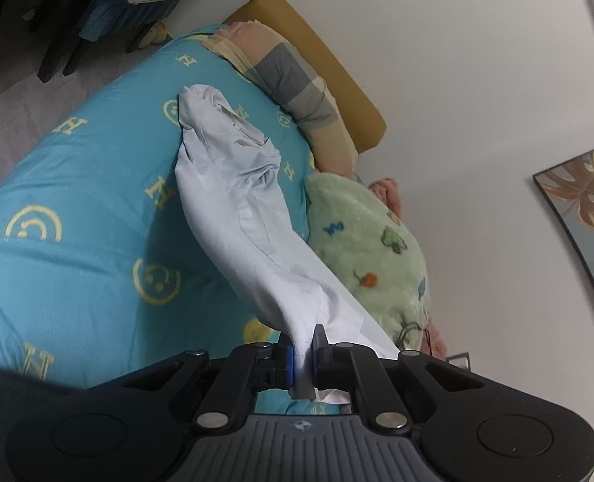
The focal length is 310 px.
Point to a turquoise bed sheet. x=76, y=219
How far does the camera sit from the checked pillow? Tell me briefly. Looks like 33.7 inches.
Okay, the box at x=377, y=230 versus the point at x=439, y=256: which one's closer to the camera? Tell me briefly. This photo doesn't show any box.
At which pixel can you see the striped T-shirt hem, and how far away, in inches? I don't see the striped T-shirt hem anywhere in the frame.
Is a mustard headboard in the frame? Yes.
